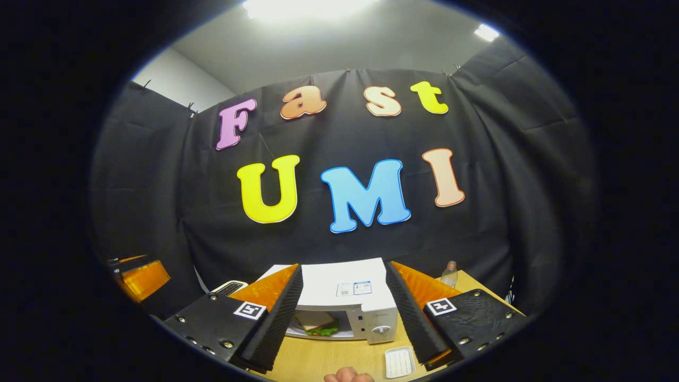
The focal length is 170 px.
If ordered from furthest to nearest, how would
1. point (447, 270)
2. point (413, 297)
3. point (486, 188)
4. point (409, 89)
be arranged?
point (409, 89) → point (486, 188) → point (447, 270) → point (413, 297)

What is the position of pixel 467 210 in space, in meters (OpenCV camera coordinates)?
(0.610, 0.088, 0.653)

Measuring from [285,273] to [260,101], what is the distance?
0.941 metres

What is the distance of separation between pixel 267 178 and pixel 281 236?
0.948 ft

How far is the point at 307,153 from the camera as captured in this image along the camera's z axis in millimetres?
699

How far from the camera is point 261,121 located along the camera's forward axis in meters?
0.697

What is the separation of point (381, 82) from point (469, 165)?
683 millimetres

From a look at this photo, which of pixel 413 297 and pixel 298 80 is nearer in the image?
pixel 413 297

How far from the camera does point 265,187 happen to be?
677 mm

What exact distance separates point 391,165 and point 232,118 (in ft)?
2.827

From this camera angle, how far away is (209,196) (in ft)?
2.195

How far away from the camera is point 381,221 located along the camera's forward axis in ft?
2.274

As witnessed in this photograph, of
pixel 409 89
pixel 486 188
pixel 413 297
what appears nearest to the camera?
pixel 413 297

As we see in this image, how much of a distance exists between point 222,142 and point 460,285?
134.6 cm

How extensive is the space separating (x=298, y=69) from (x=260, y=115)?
1473 mm

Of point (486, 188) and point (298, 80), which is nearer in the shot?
point (486, 188)

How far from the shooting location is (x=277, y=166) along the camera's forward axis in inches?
26.70

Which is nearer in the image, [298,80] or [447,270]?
[447,270]

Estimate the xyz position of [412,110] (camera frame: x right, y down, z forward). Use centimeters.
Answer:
(36.3, -48.4, 70.8)

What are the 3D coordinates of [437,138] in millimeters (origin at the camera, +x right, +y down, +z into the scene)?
(475, -311, 693)

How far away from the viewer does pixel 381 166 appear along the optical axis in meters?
0.702

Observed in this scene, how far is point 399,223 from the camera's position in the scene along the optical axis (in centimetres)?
68.8

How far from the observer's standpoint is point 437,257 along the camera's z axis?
653 millimetres
